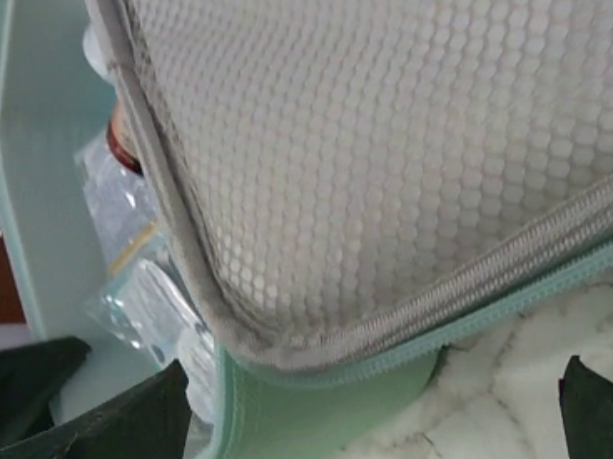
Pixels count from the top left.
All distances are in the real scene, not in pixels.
As the crow flies, the spot at 291,236 to the spot at 379,391 is 97 millimeters.
As the crow flies, the spot at 214,24 to the spot at 268,348 is 82 millimeters.
As the crow flies, the spot at 117,206 to the spot at 308,216 is 255 millimeters.
The spot at 268,348 appears at a camera distance of 149 millimeters.
The estimated depth of the spot at 308,216 from the camera is 143 millimeters.
